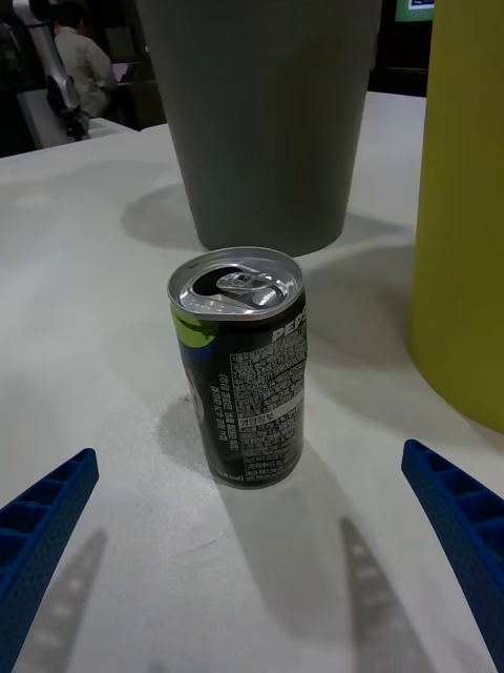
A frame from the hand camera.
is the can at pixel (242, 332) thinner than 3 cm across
No.
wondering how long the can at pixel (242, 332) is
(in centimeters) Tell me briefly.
Around 11.1 cm, longest side.
